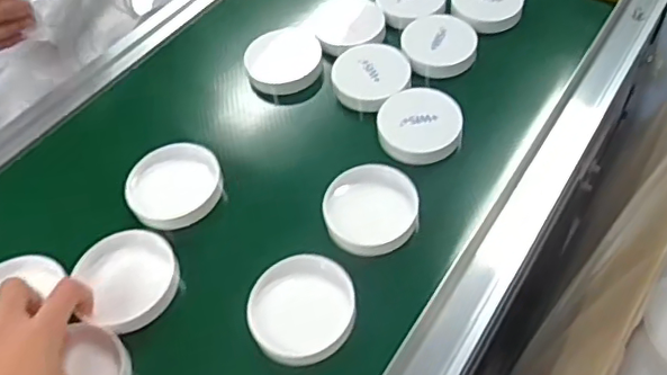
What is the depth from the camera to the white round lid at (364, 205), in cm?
52.6
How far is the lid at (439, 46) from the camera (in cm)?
66.3
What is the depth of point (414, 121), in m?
0.58
